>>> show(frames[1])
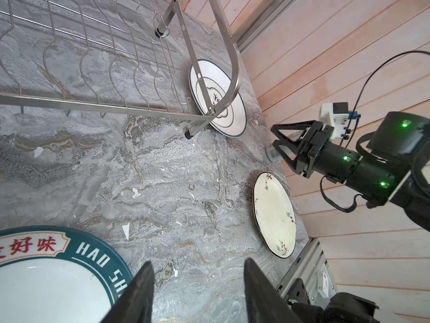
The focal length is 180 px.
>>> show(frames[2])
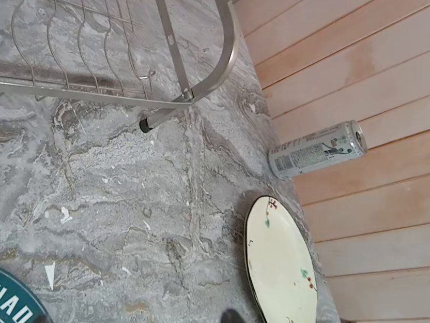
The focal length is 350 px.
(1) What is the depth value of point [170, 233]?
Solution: 41.0 cm
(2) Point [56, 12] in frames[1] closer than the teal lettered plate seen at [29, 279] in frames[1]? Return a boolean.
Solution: false
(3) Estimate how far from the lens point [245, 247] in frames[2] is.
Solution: 50.3 cm
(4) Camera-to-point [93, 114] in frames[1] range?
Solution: 24.3 cm
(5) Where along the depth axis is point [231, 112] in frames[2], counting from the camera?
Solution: 62.4 cm
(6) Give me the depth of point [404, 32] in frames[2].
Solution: 69.8 cm
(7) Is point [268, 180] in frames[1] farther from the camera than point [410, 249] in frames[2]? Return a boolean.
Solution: false
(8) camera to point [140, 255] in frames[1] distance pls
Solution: 22.8 cm
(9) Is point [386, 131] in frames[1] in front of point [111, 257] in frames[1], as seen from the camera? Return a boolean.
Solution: false
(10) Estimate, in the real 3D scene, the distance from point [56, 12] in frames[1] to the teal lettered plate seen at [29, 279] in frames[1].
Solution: 33.1 cm
